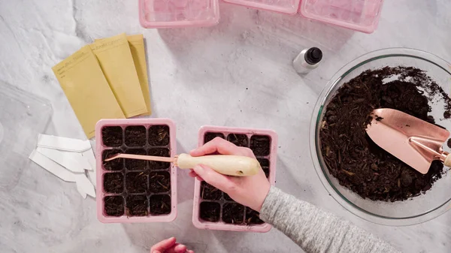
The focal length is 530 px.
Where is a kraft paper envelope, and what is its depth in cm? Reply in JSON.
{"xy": [87, 89], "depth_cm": 91.5}
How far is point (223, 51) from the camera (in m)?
0.933
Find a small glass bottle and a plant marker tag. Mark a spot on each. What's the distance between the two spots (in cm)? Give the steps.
Small glass bottle: at (307, 60), depth ≈ 87.1 cm
Plant marker tag: at (64, 173), depth ≈ 92.0 cm
Gap across the image ≈ 46.1 cm
Depth gap = 92.0 − 87.1 = 4.9 cm
Straight-line distance = √(gap across the image² + depth gap²) = √(46.1² + 4.9²) = 46.4 cm
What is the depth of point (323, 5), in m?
0.913
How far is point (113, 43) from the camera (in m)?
0.919
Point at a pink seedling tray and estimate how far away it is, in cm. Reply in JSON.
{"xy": [222, 199], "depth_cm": 86.5}
